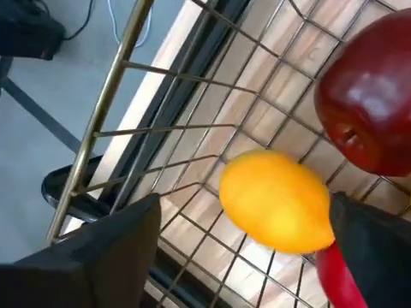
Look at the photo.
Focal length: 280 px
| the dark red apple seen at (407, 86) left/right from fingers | right: 66 mm |
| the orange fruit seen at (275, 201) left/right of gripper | right |
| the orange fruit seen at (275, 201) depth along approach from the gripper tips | 45 mm |
